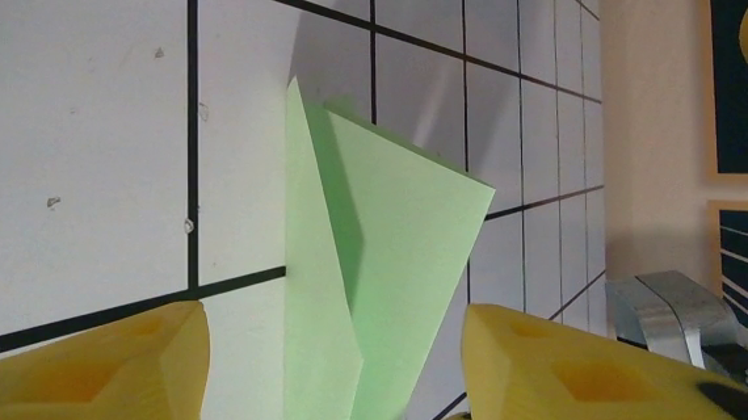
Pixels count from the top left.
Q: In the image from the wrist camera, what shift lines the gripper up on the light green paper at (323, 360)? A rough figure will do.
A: Relative to where the gripper currently aims, the light green paper at (323, 360) lies 2 millimetres left and 62 millimetres down.
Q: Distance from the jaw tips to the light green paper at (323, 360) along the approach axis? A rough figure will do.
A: Moving straight along its axis, the tool tip reaches the level of the light green paper at (323, 360) after 46 millimetres.
